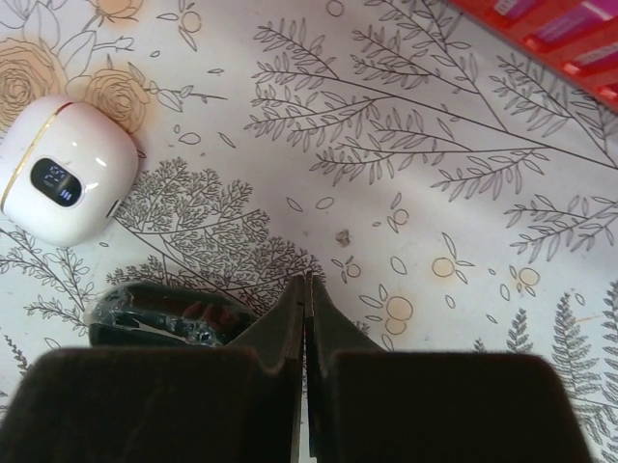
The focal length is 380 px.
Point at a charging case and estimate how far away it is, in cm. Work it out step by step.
Position in the image: (68, 158)
Edge pixels: (24, 228), (100, 113)
Size in the image = sqrt((100 - 24)^2 + (228 - 113)^2) = 138 px
True size ≈ 5.2 cm
Depth = focal length * true size / size in the image = 380 * 5.2 / 138 = 14.3 cm
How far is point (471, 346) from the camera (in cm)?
15.5
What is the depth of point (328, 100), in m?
0.145
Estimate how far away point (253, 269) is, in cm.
15.7
